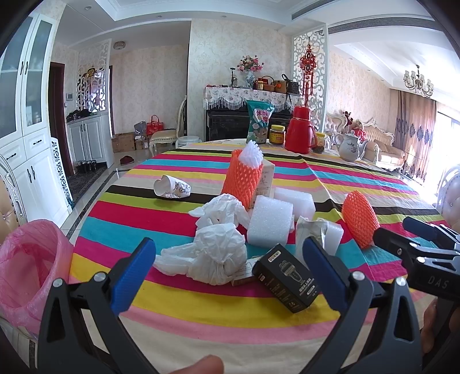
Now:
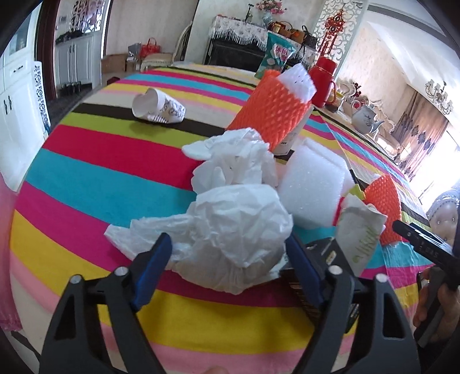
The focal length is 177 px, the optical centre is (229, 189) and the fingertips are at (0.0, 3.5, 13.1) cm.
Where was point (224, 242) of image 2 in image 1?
[210, 251]
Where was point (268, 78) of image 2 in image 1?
[233, 157]
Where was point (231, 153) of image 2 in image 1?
[215, 210]
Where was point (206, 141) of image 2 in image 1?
[203, 206]
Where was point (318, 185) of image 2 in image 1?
[272, 217]
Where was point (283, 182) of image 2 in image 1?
[250, 221]
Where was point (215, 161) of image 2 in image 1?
[207, 216]
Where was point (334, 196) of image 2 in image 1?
[285, 221]
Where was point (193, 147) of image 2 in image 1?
[195, 211]
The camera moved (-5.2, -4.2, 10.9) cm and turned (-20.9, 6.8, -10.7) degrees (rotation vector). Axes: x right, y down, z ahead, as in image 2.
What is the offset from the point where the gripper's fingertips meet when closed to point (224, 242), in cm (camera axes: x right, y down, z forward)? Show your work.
Match in image 1: (210, 251)
Lens distortion: small
With the camera's turn undone = (210, 251) rotated by (20.9, -6.8, 10.7) degrees = (185, 179)
Shift in y = 179 - 242 = -63 px
Pixels from centre = 179 - 189 = -10 px
Depth = (focal length × move down - pixels from centre × move ahead) / shift = (177 × (-4.2) - (-10) × 10.9) / (-63) = (-743.4 - (-109)) / (-63) = -634.4 / (-63) = 10.1 cm
Right of the camera ≈ -0.3 cm
Down from the camera ≈ 3.2 cm
Offset = (right, down, depth) - fingertips = (-0.3, 3.2, 10.1) - (0.0, 3.5, 13.1) = (-0.3, -0.3, -3.0) cm
Between the fingers? maybe
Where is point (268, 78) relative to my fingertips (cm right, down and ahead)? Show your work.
Match in image 1: (233, 157)
Lens distortion: too large to triangulate
Depth by eye ≈ 17.1 cm
Right of the camera ≈ 4.5 cm
Down from the camera ≈ -12.6 cm
Offset = (right, down, depth) - fingertips = (4.5, -12.6, 17.1) - (0.0, 3.5, 13.1) = (4.5, -16.1, 4.0) cm
Between the fingers? no
